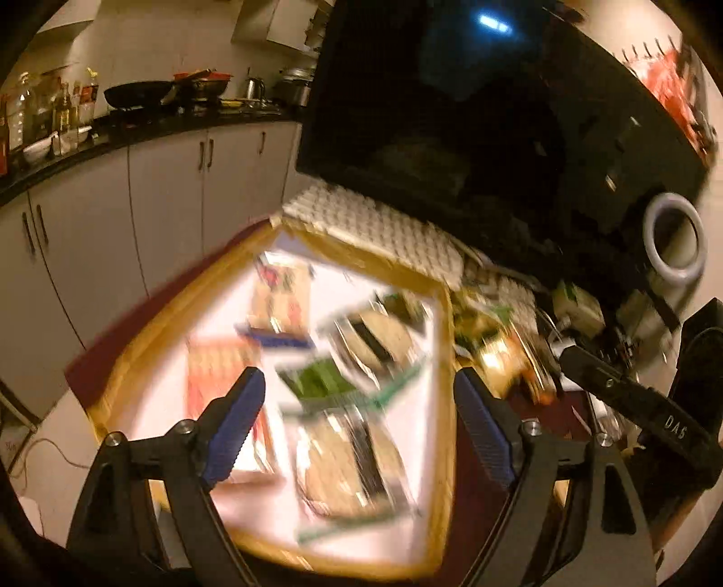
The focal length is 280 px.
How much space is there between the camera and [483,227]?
41.9 centimetres

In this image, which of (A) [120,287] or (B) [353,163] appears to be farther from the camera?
(A) [120,287]

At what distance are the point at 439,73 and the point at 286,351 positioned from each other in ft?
1.340

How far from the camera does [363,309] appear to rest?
284mm

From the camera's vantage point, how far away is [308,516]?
0.440 feet

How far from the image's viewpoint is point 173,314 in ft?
0.588

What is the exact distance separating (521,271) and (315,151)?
41.9 centimetres

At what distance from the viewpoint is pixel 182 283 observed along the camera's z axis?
0.250 metres

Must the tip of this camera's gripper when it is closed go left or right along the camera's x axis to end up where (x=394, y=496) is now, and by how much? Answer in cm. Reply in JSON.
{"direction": "right", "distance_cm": 2.3}

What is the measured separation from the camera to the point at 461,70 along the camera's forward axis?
0.271 m

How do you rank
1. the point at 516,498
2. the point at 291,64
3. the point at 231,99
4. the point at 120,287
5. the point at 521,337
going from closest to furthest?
the point at 516,498 < the point at 521,337 < the point at 120,287 < the point at 231,99 < the point at 291,64

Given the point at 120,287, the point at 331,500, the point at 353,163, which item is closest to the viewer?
the point at 331,500

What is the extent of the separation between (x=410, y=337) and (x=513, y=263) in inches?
11.52

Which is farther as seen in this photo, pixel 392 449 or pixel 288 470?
pixel 392 449

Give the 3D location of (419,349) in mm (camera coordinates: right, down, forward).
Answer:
(63, 53, 281)

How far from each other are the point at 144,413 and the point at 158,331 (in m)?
0.064

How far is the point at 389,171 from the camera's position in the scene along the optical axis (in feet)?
1.353

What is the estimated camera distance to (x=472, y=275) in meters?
0.400

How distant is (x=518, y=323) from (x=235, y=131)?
4.205 feet

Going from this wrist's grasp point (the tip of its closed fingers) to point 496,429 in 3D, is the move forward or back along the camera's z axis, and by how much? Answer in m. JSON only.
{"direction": "back", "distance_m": 0.059}

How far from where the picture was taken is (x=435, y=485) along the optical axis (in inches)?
6.07

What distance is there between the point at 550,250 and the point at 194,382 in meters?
0.518

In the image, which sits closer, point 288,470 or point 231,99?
point 288,470

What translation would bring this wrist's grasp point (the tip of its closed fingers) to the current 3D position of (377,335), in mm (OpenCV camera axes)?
(17, 0, 130)

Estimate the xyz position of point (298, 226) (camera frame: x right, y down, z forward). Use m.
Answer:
(-0.075, -0.089, 0.331)

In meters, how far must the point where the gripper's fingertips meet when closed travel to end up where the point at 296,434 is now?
0.084

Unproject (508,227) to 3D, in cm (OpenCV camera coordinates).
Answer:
(24.7, -11.7, 40.0)
